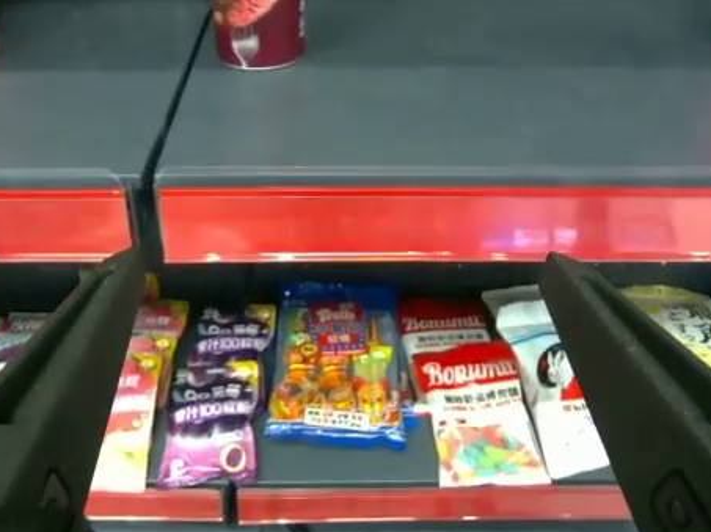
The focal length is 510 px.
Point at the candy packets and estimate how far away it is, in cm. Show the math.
Pixel: (339, 377)
Edges: (276, 360), (398, 368)
Size in pixels = √((398 - 276)² + (368 - 360)²) = 122 px
Physical size ≈ 15.2 cm
Distance from the camera = focal length · physical size / size in pixels = 510 · 15.2 / 122 = 63.5 cm
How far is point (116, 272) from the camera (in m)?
0.112
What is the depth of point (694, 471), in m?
0.075
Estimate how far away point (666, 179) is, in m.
0.269
